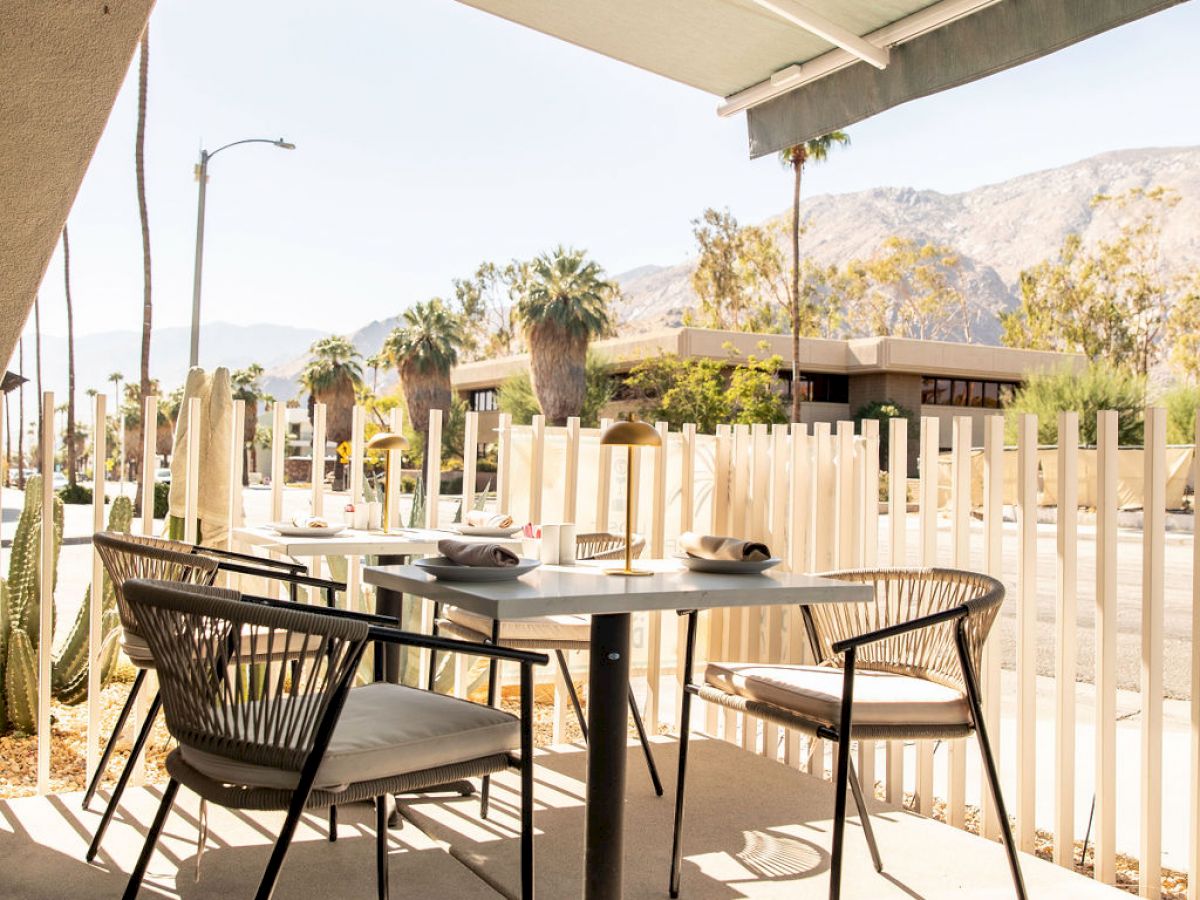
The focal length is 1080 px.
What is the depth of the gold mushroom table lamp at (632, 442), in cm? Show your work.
Endpoints: (631, 419), (631, 576)
Actual span ~ 40.0 cm
Span in pixels = 576 - 419 = 157 px
Distance from the camera = focal length * actual span / span in pixels = 1080 * 40.0 / 157 = 275.2 cm
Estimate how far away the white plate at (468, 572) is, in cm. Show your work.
Endpoints: (413, 564), (537, 567)
Actual span ~ 30.0 cm
Span in pixels = sqrt((537 - 413)**2 + (567 - 564)**2) = 124 px
Distance from the camera = focal length * actual span / span in pixels = 1080 * 30.0 / 124 = 261.3 cm
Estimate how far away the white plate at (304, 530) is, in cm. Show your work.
Endpoints: (272, 528), (342, 532)
Actual span ~ 25.1 cm
Span in pixels = sqrt((342 - 272)**2 + (532 - 528)**2) = 70 px
Distance from the camera = focal length * actual span / span in pixels = 1080 * 25.1 / 70 = 387.3 cm
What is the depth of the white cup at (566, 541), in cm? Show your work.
Endpoints: (568, 522), (567, 565)
Actual span ~ 12.1 cm
Span in pixels = sqrt((568 - 567)**2 + (565 - 522)**2) = 43 px
Distance from the camera = focal length * actual span / span in pixels = 1080 * 12.1 / 43 = 303.9 cm
